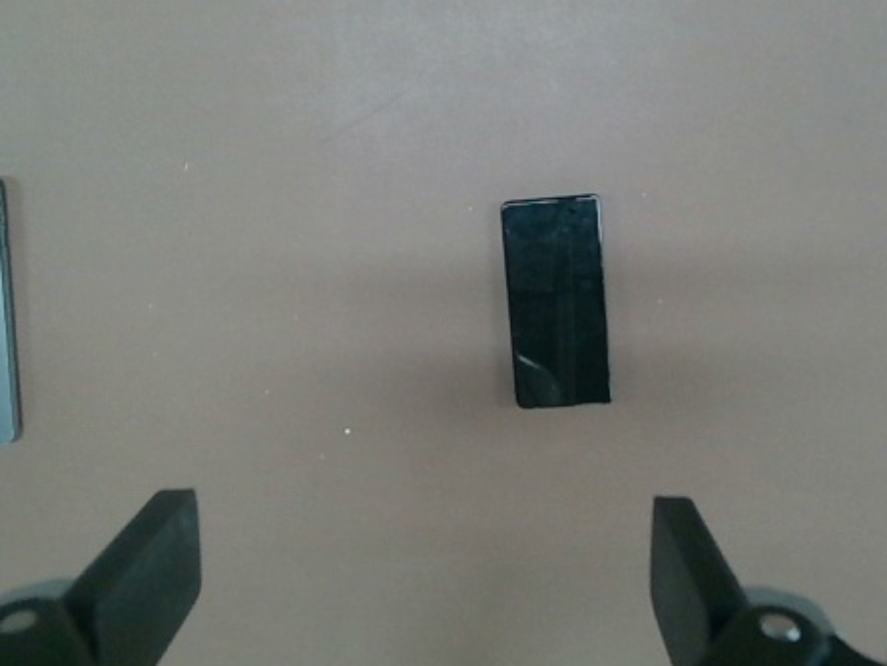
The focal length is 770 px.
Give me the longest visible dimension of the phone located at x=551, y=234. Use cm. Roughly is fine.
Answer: 16
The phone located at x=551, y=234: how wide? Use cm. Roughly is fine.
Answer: 7
